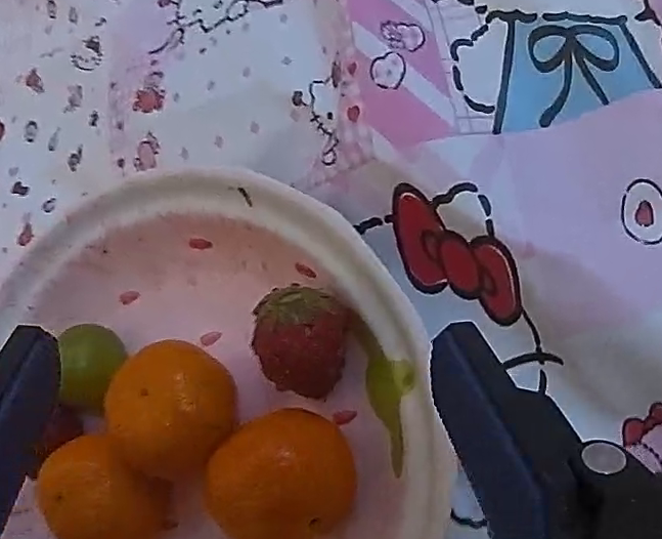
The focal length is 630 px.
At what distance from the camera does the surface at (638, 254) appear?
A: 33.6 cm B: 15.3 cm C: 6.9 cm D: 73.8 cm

B

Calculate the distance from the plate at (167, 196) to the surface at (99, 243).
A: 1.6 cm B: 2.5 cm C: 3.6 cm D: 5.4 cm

C

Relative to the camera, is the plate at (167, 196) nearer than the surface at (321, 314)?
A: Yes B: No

B

